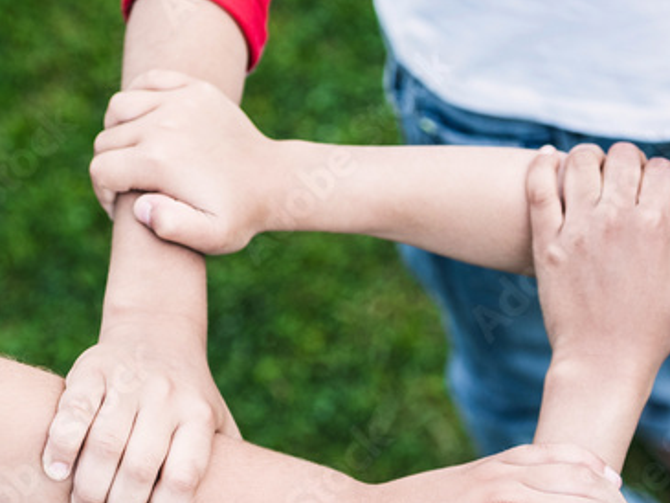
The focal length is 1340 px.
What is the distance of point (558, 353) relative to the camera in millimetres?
1637

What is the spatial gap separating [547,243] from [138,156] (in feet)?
1.61

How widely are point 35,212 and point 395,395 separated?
947 millimetres

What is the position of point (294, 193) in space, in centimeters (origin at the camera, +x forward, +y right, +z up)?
(164, -5, 7)

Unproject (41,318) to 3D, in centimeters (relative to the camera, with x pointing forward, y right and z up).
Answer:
(306, -68, -16)

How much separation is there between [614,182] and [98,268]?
1.72m

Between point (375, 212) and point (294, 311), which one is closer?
point (375, 212)

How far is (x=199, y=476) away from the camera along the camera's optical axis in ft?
5.00

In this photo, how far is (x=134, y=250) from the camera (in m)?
1.61

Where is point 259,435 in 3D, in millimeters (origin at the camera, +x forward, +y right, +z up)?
(2995, -169, -410)

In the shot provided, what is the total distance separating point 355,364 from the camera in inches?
121

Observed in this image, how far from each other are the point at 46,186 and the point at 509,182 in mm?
1761

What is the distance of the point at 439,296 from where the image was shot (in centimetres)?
221

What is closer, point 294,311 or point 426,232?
point 426,232

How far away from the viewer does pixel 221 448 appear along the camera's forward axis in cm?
158

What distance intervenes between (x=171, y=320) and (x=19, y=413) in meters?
0.22

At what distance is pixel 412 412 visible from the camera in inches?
120

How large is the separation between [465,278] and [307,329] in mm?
1051

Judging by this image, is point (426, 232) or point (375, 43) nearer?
point (426, 232)

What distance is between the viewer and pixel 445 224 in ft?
5.52

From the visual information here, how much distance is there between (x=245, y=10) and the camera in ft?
5.15
